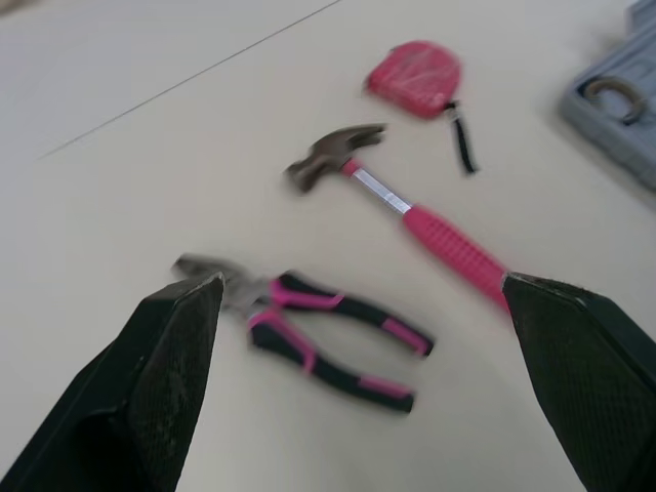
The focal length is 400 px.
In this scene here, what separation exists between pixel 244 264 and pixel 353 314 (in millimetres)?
74

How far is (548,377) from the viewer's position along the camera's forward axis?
0.082 metres

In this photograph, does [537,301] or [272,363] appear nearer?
[537,301]

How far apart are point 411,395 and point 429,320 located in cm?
4.6

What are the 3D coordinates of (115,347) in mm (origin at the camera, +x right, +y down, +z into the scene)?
(-34, 16, 64)

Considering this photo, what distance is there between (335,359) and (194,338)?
0.510 feet

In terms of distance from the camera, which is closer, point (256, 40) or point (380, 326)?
point (380, 326)

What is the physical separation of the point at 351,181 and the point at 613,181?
18.1 cm

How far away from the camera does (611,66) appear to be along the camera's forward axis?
11.62 inches

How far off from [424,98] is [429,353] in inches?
6.84

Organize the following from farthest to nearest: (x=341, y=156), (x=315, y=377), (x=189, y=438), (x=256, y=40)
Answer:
(x=256, y=40) → (x=341, y=156) → (x=315, y=377) → (x=189, y=438)

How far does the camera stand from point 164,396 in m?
0.065

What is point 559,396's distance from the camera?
7.8 centimetres

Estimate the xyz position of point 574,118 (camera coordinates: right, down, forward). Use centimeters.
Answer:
(17.5, -9.2, 28.6)

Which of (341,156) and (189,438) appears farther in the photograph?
(341,156)

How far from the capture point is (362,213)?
0.264m

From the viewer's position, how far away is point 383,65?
29.2cm

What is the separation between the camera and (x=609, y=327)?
0.221ft

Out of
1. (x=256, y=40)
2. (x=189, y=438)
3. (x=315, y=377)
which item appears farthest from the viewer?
(x=256, y=40)

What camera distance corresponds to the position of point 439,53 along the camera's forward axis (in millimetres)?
297

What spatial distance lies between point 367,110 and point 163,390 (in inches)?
10.68

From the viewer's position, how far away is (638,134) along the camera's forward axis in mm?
281

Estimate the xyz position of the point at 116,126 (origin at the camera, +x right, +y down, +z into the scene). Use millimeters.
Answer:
(-159, -89, 295)
